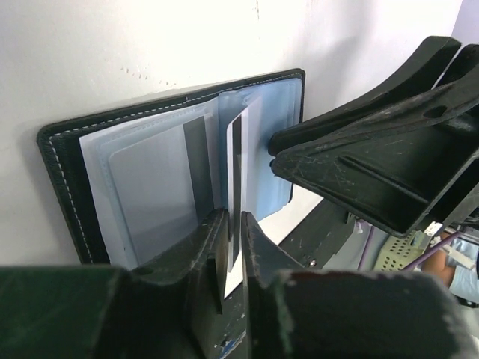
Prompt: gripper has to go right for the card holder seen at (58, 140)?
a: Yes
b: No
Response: b

